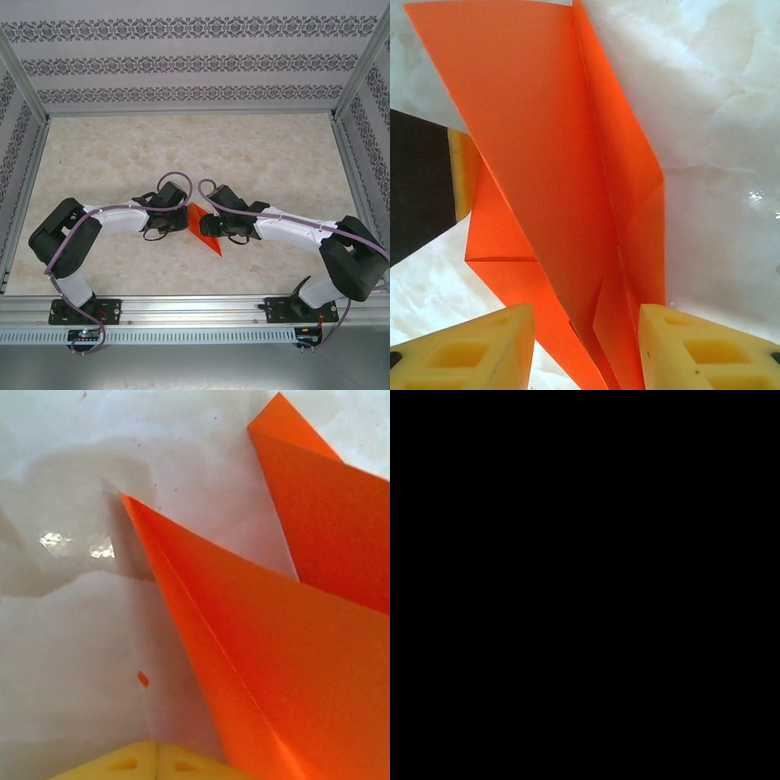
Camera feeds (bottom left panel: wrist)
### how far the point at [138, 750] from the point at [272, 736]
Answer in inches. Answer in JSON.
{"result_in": 1.3}

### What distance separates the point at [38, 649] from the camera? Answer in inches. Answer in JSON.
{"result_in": 3.1}

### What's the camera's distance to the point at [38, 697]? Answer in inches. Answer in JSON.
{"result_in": 3.2}

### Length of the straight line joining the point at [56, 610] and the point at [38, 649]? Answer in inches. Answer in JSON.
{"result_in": 0.3}

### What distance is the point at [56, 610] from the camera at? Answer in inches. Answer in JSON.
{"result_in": 3.1}

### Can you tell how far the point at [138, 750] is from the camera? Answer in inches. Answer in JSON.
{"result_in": 3.3}

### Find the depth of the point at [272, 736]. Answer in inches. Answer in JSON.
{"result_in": 3.8}

